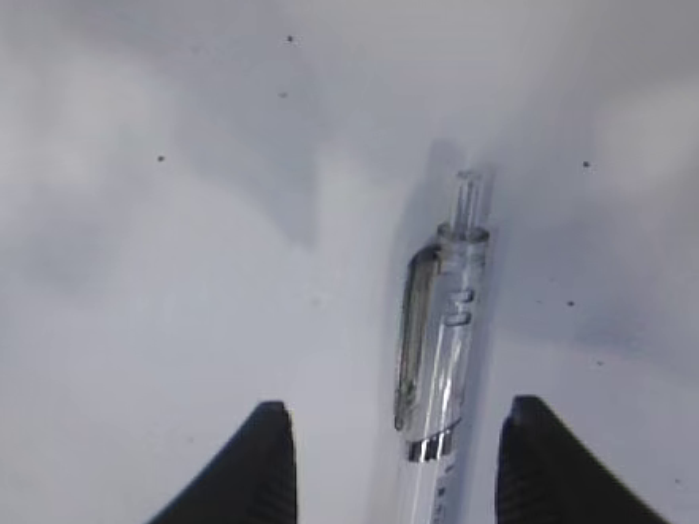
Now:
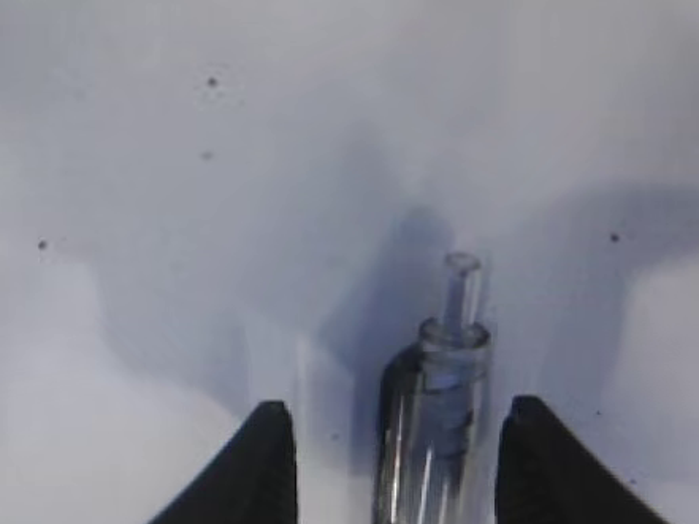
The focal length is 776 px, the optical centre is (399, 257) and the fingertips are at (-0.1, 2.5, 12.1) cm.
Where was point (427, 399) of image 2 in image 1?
[441, 279]
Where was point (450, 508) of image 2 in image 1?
[457, 366]
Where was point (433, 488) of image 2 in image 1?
[444, 350]
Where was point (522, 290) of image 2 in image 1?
[518, 185]
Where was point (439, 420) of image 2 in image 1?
[450, 296]
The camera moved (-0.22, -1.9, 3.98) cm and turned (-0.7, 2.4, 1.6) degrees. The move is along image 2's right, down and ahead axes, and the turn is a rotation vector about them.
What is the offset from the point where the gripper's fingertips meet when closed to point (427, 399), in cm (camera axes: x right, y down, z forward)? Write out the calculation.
Match in image 1: (441, 279)
Lens distortion: small
Corrected for the turn = (441, 279) rotated by (0.7, -2.4, -1.6) degrees = (409, 269)
Shift in y = 269 - 399 = -130 px
Pixels from centre = 269 - 257 = 12 px
Depth = (focal length · move down - pixels from centre · move ahead) / shift = (776 · (-1.9) - 12 · 3.98) / (-130) = (-1474.4 - 47.76) / (-130) = -1522.16 / (-130) = 11.7 cm
Right of the camera = (x - centre x) · depth / focal length = (427 - 399) · 11.7 / 776 = 0.4 cm
Down from the camera = (y - centre y) · depth / focal length = (399 - 257) · 11.7 / 776 = 2.1 cm
From the fingertips = (right, down, depth) - fingertips = (0.4, 2.1, 11.7) - (-0.1, 2.5, 12.1) = (0.5, -0.4, -0.4) cm
Would closing now pinch that exact spot? yes
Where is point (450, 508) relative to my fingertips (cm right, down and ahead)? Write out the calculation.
Match in image 1: (457, 366)
Lens distortion: small
Corrected for the turn = (457, 366) rotated by (0.7, -2.4, -1.6) degrees = (427, 355)
Shift in y = 355 - 508 = -153 px
Pixels from centre = 355 - 257 = 98 px
Depth = (focal length · move down - pixels from centre · move ahead) / shift = (776 · (-1.9) - 98 · 3.98) / (-153) = (-1474.4 - 390.04) / (-153) = -1864.44 / (-153) = 12.2 cm
Right of the camera = (x - centre x) · depth / focal length = (450 - 399) · 12.2 / 776 = 0.8 cm
Down from the camera = (y - centre y) · depth / focal length = (508 - 257) · 12.2 / 776 = 3.9 cm
From the fingertips = (right, down, depth) - fingertips = (0.8, 3.9, 12.2) - (-0.1, 2.5, 12.1) = (0.9, 1.4, 0.1) cm
Would closing now pinch that exact spot? maybe
